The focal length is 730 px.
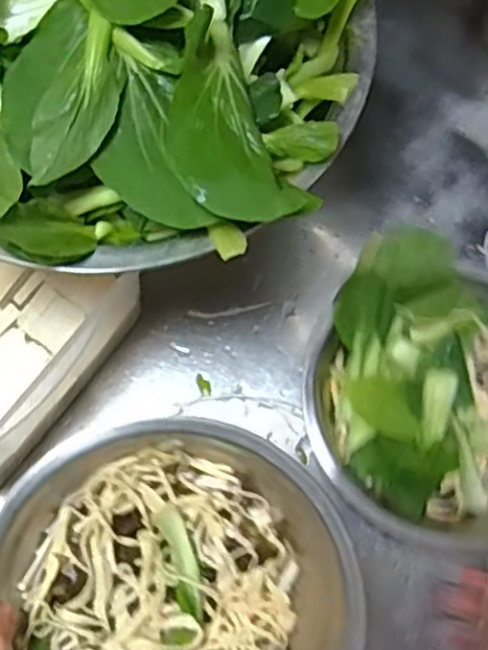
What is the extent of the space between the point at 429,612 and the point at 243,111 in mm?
368

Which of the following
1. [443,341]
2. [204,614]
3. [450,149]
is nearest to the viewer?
[204,614]

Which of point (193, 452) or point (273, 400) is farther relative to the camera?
point (273, 400)

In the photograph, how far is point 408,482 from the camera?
0.52 meters

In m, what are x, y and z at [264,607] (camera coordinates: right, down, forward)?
(0.010, 0.158, 0.417)

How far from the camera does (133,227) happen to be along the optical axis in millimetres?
393

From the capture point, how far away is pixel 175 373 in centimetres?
55.8

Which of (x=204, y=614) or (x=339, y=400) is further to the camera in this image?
(x=339, y=400)

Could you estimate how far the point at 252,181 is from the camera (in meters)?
0.35

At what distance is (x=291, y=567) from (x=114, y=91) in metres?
0.28

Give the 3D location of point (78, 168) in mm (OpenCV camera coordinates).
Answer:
(-83, -78, 353)

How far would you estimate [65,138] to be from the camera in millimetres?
352

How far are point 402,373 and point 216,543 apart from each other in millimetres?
205

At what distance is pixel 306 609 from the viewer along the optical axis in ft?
1.35

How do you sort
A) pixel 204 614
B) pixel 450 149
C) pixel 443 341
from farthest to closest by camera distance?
1. pixel 450 149
2. pixel 443 341
3. pixel 204 614

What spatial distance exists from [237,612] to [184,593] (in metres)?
0.04

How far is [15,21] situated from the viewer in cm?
40.0

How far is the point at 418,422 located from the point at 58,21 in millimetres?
352

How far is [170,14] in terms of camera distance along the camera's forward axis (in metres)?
0.36

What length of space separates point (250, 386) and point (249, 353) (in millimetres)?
27

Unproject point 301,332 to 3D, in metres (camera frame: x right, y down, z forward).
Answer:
(0.044, 0.005, 0.573)

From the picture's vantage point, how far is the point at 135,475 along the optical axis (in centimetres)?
40.1
